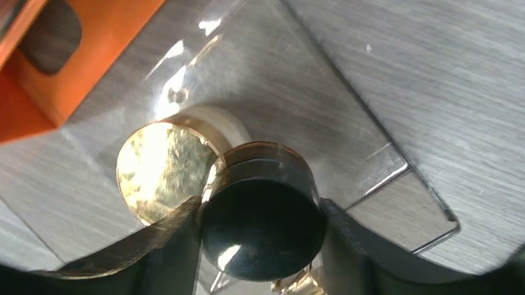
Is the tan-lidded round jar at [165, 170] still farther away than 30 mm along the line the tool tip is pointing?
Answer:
No
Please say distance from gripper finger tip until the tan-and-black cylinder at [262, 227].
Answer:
28 mm
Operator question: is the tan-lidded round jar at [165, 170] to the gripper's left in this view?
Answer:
Yes
